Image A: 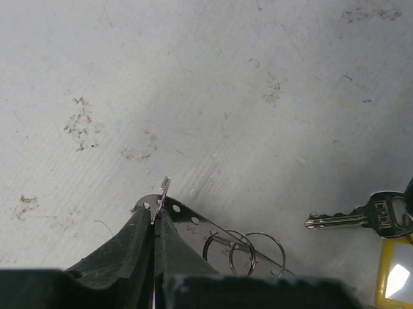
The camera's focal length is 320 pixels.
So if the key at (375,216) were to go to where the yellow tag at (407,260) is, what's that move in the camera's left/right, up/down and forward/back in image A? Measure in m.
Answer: 0.015 right, 0.023 down and 0.004 back
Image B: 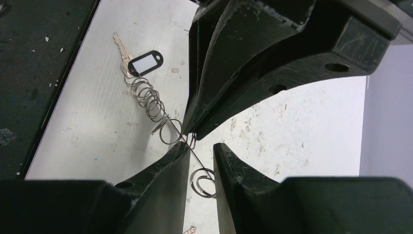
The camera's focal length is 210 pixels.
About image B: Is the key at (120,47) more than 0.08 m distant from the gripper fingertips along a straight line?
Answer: yes
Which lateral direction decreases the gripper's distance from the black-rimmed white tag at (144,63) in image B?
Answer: left
